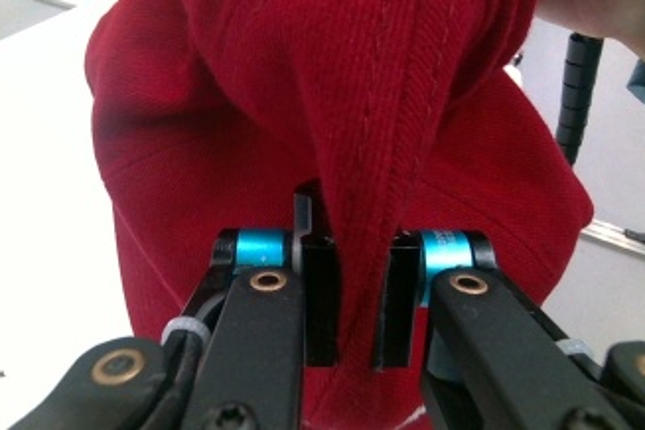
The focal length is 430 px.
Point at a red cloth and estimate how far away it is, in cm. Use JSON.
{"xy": [288, 70], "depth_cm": 8.5}
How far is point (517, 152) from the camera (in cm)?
13.4
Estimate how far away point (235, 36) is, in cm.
9.1
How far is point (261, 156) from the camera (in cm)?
12.9
